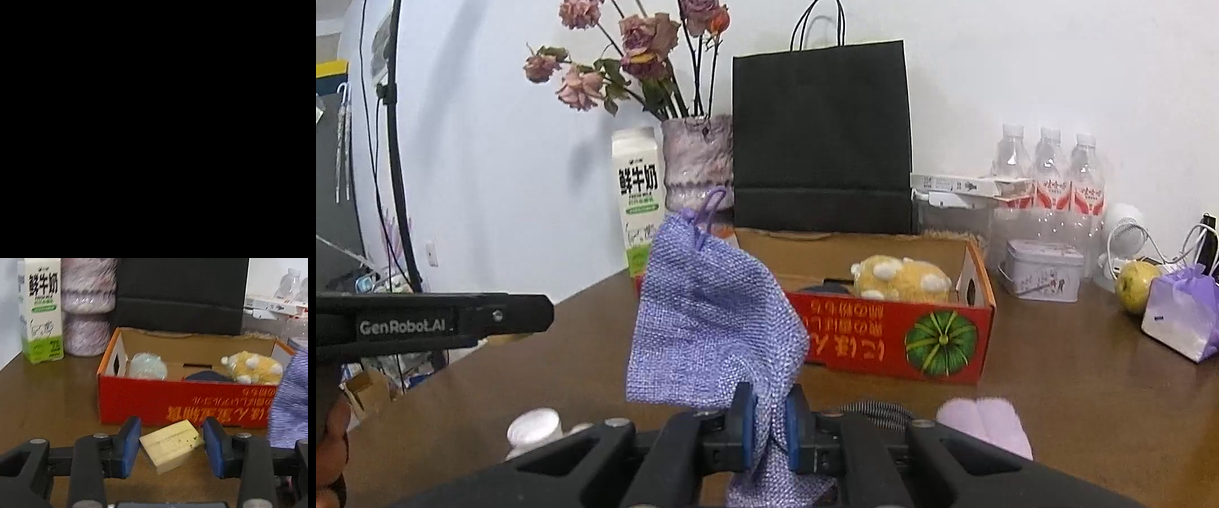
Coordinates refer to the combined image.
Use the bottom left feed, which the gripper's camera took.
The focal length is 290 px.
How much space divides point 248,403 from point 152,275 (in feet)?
1.042

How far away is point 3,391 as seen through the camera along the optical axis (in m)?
0.428

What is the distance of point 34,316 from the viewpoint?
1.651 feet

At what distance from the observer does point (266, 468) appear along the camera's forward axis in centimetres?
8.0

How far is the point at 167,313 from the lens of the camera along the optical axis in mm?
560

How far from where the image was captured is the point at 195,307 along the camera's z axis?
1.817 feet

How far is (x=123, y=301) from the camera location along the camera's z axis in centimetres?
55.2

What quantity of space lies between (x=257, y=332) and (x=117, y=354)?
0.312 meters

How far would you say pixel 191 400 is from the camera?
0.359m

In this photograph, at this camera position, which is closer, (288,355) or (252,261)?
(288,355)

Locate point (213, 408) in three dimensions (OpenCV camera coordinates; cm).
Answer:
(7.6, 3.3, 36.5)

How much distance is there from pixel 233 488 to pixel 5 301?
0.666m

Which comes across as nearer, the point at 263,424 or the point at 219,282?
the point at 263,424

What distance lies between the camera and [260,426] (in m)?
0.382

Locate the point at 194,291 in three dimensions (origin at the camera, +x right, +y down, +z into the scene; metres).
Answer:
(0.078, -0.177, 0.543)

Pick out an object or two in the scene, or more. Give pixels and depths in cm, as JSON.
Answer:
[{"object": "brown wooden bench", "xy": [19, 403], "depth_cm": 40.3}]

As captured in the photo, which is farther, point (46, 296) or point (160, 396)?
point (46, 296)

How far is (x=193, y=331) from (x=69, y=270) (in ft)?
0.898
